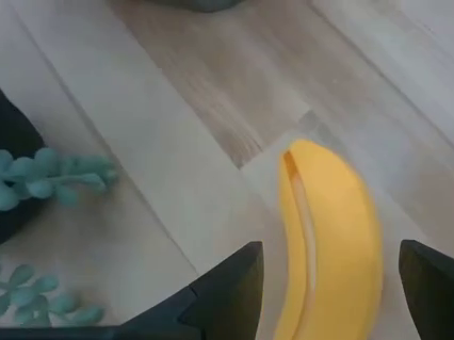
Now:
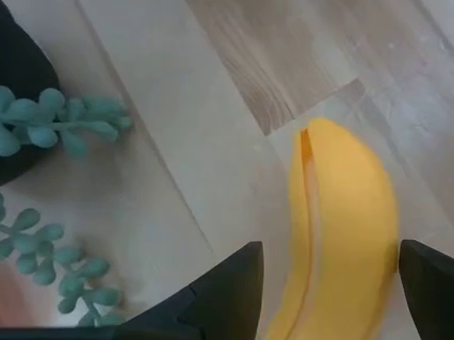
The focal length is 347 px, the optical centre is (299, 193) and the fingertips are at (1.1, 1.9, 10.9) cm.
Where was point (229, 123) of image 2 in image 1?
[205, 162]
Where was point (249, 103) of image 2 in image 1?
[221, 143]
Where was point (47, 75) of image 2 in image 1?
[36, 140]
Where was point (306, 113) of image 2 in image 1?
[272, 145]
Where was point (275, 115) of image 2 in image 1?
[245, 150]
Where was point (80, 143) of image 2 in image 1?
[72, 194]
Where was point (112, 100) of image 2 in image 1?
[97, 156]
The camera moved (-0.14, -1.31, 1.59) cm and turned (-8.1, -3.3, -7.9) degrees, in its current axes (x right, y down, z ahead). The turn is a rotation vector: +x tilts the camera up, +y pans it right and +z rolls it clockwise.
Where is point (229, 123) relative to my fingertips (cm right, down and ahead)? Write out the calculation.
Same point in image 1: (205, 162)
Lens distortion: small
Without the rotation = (205, 162) rotated by (8.1, 3.3, 7.9) degrees = (233, 101)
Disparity in y = 101 - 123 = -22 px
Pixels from centre = 101 - 193 = -92 px
Depth = (focal length * move down - pixels from centre * move ahead) / disparity = (347 * (-1.31) - (-92) * 1.59) / (-22) = (-454.57 - (-146.28)) / (-22) = -308.29 / (-22) = 14.0 cm
Right of the camera = (x - centre x) * depth / focal length = (229 - 299) * 14.0 / 347 = -2.8 cm
Down from the camera = (y - centre y) * depth / focal length = (123 - 193) * 14.0 / 347 = -2.8 cm
Offset = (right, down, depth) - fingertips = (-2.8, -2.8, 14.0) - (1.1, 1.9, 10.9) = (-3.9, -4.7, 3.1) cm
Between the fingers? no
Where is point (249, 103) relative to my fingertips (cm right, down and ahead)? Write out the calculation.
Same point in image 1: (221, 143)
Lens distortion: small
Without the rotation = (221, 143) rotated by (8.1, 3.3, 7.9) degrees = (251, 83)
Disparity in y = 83 - 103 = -20 px
Pixels from centre = 83 - 193 = -110 px
Depth = (focal length * move down - pixels from centre * move ahead) / disparity = (347 * (-1.31) - (-110) * 1.59) / (-20) = (-454.57 - (-174.9)) / (-20) = -279.67 / (-20) = 14.0 cm
Right of the camera = (x - centre x) * depth / focal length = (249 - 299) * 14.0 / 347 = -2.0 cm
Down from the camera = (y - centre y) * depth / focal length = (103 - 193) * 14.0 / 347 = -3.6 cm
Offset = (right, down, depth) - fingertips = (-2.0, -3.6, 14.0) - (1.1, 1.9, 10.9) = (-3.1, -5.5, 3.1) cm
Between the fingers? no
